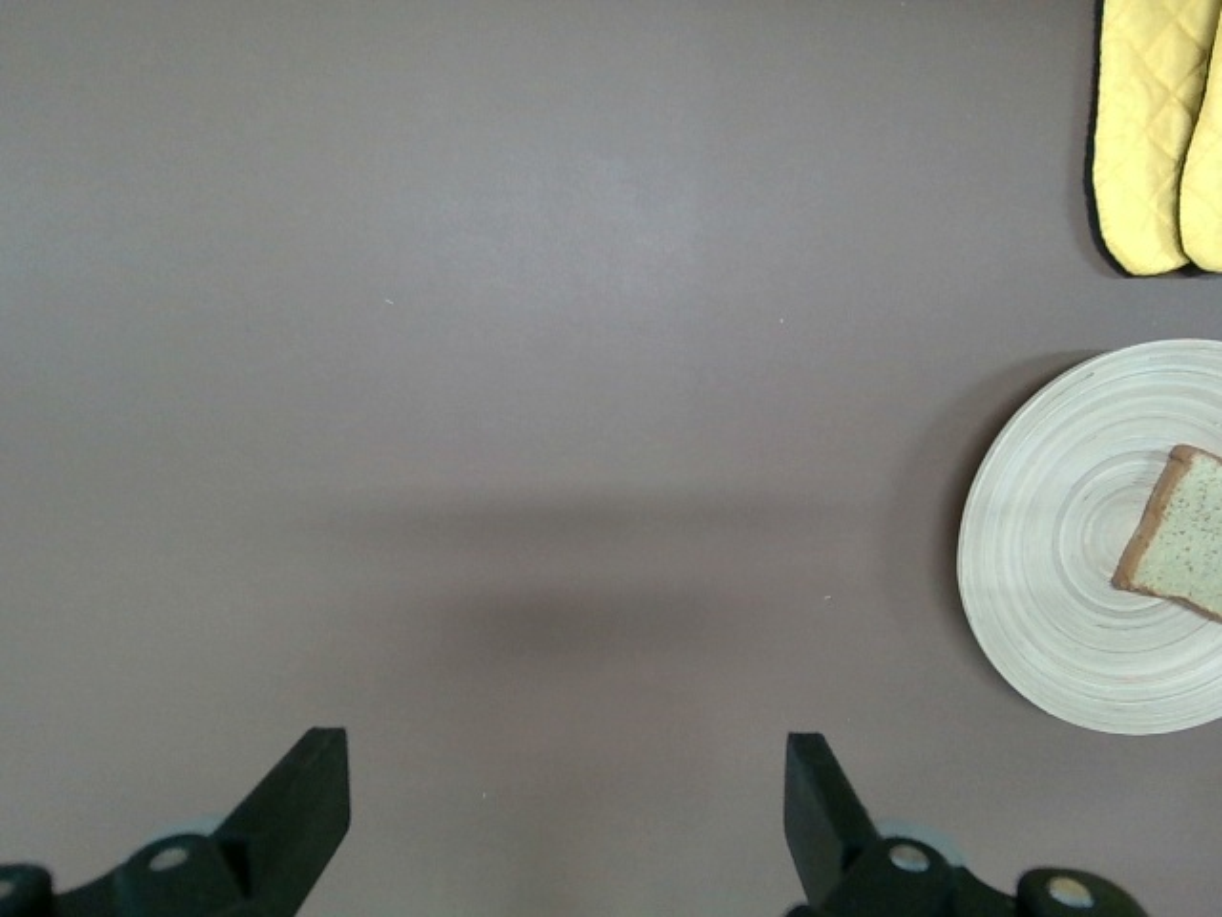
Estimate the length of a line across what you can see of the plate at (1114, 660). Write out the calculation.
True span ~ 27.6 cm
Edges: (1089, 362), (1089, 726)
Span in pixels = 726 - 362 = 364 px
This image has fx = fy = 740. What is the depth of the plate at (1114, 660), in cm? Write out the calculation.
Depth = focal length * true span / span in pixels = 740 * 27.6 / 364 = 56.1 cm
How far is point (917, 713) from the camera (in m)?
0.585
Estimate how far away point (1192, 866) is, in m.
0.613
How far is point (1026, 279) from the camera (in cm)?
53.5
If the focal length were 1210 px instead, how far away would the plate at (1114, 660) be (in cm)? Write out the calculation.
Depth = focal length * true span / span in pixels = 1210 * 27.6 / 364 = 91.7 cm
